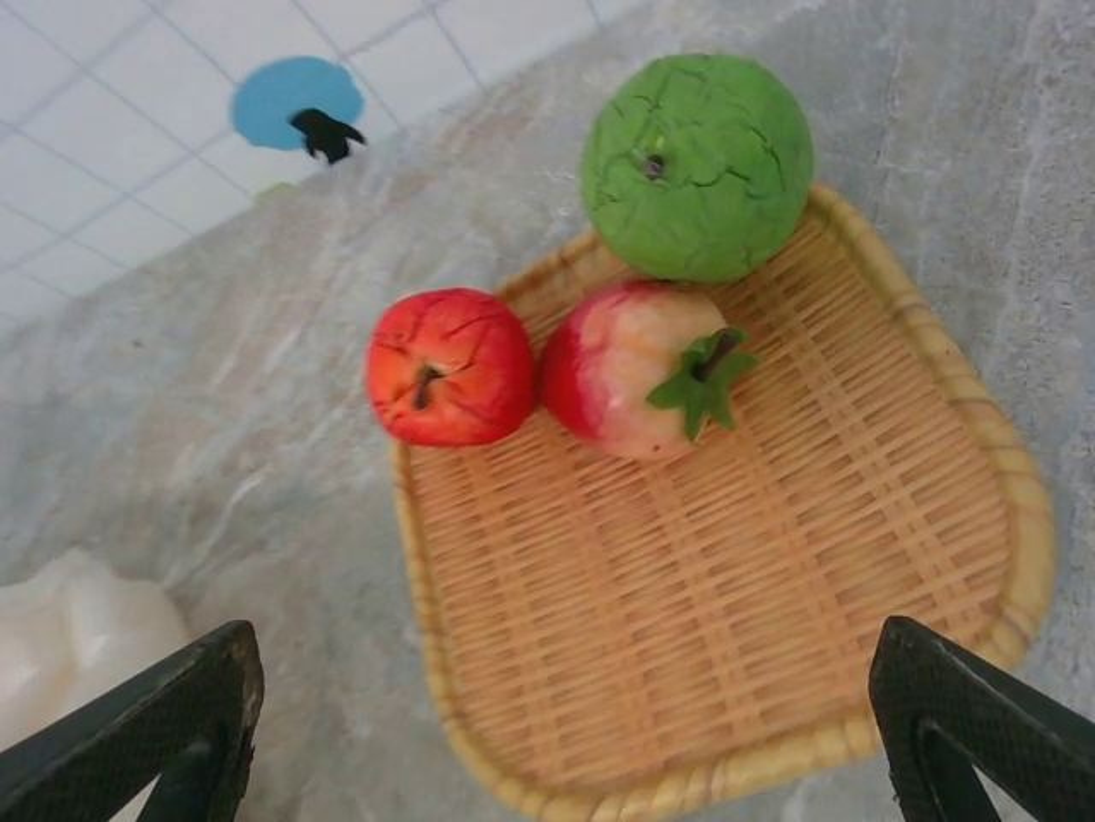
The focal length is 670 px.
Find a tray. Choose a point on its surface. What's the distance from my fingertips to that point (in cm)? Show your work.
Where the fingertips would meet: at (568, 656), depth ≈ 9.5 cm
Tray: at (719, 600), depth ≈ 21.0 cm
Forward = object depth − fingertip depth = 21.0 − 9.5 = 11.5 cm
Right of the fingertips ≈ 5.0 cm
Down from the fingertips ≈ 2.4 cm
Total distance = √(forward² + right² + down²) = √(11.5² + 5.0² + 2.4²) = 12.8 cm
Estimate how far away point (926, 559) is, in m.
0.182
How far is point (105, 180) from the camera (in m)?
0.449
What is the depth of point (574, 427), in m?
0.221
